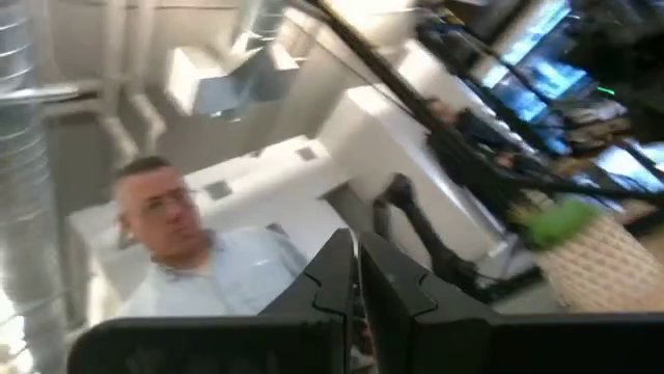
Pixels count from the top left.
> Are the camera and the point at (x=524, y=189) separated by more than 38 centimetres?
Yes
> How far away from the viewer does the point at (x=524, y=268) sit? No need to be exact.
80 centimetres
> Taking depth into account, what's the distance between the point at (x=308, y=196) and the point at (x=524, y=268)? No need to be exact.
331 centimetres
> between the point at (x=314, y=211) and the point at (x=213, y=48) which is further from camera
The point at (x=314, y=211)
